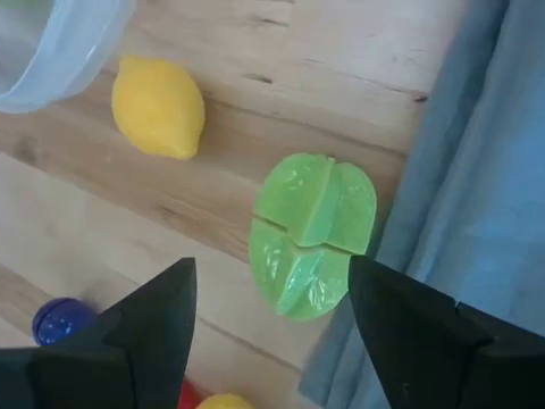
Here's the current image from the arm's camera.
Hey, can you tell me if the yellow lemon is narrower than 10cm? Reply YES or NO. YES.
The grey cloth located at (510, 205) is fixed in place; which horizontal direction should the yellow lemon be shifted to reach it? right
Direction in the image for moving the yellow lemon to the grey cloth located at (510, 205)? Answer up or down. down
